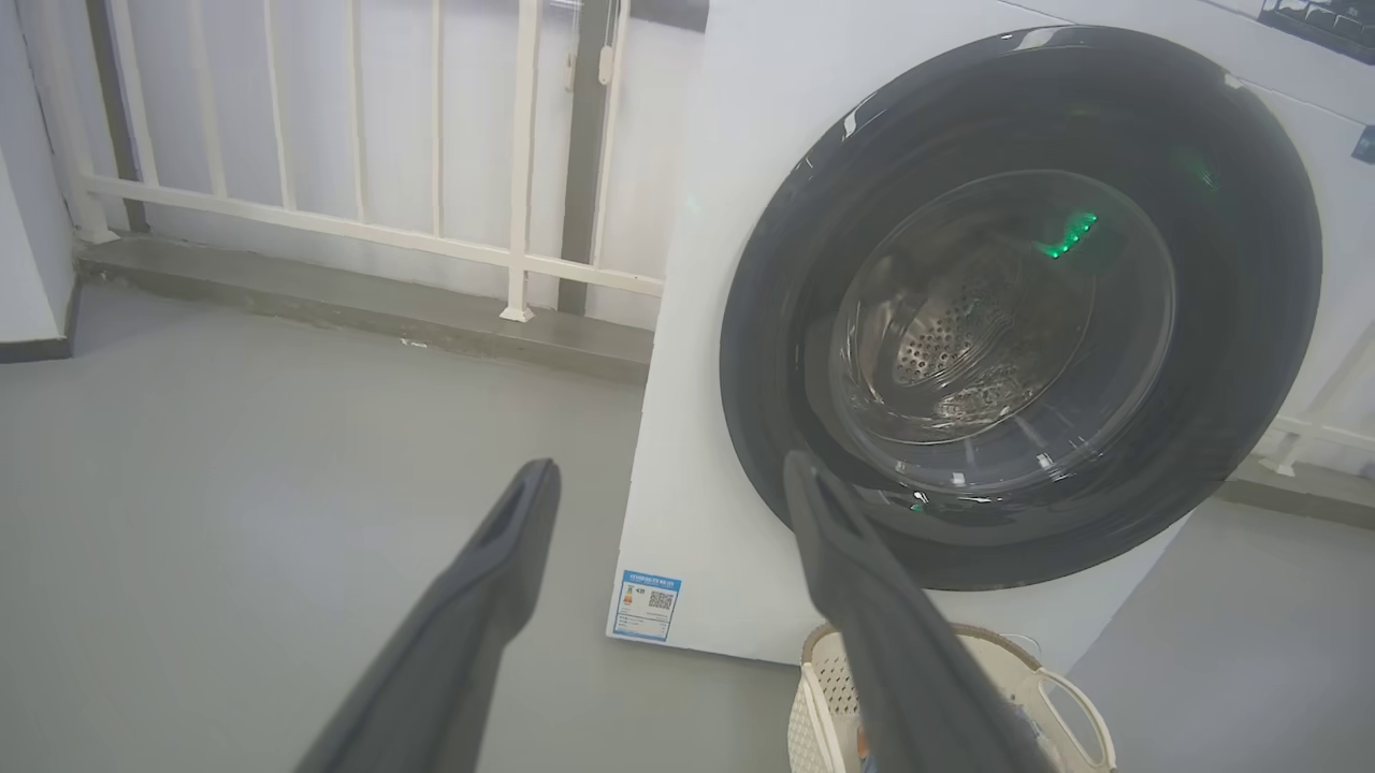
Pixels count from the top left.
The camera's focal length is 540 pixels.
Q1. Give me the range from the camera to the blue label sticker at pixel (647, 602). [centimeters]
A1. The blue label sticker at pixel (647, 602) sits about 60.2 cm away.

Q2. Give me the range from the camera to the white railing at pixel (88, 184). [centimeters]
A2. The white railing at pixel (88, 184) sits about 114.0 cm away.

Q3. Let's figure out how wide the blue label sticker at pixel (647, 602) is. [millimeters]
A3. Approximately 64 mm.

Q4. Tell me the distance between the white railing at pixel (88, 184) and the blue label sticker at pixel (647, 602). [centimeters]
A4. Just about 156.8 cm.

